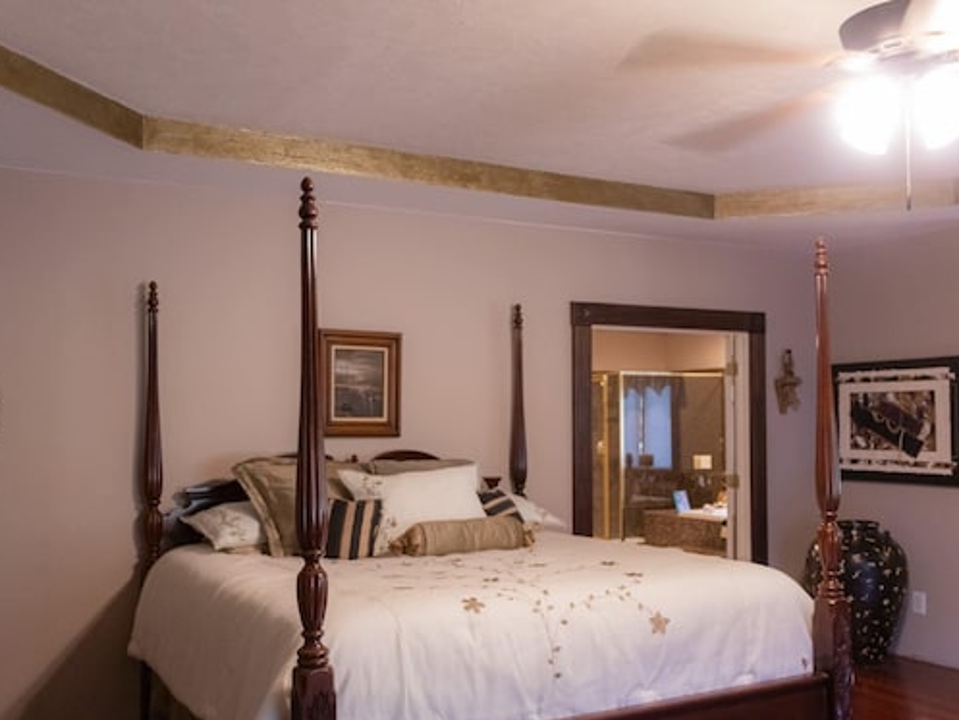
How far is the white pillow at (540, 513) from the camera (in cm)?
447.3
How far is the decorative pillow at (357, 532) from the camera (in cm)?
368.7
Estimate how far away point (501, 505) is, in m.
4.277
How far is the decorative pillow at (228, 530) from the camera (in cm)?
381.2
